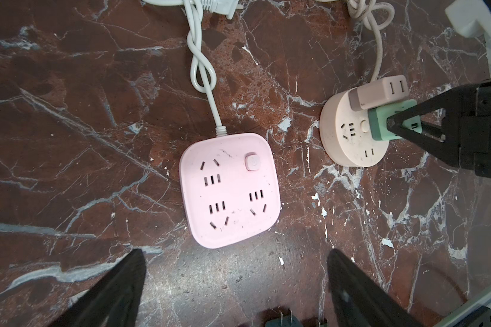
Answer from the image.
Rotating the image by a full turn, which half holds the green plug @ column 381, row 124, left or right?
Answer: right
Suppose the pink square socket @ column 230, row 190 is rotated so it points at the green plug @ column 381, row 124. Does it then point left or right in the camera's view?
Answer: right
